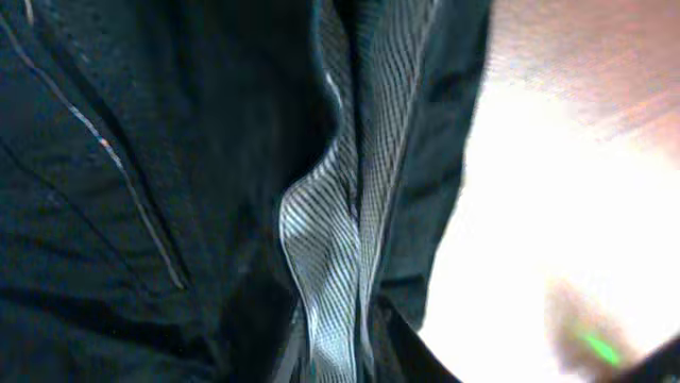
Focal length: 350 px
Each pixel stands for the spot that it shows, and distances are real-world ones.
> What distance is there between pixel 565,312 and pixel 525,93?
About 8.3in.
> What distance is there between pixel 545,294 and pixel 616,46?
About 7.5in.
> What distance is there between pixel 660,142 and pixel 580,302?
About 5.8in.
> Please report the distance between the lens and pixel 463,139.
About 8.0in.
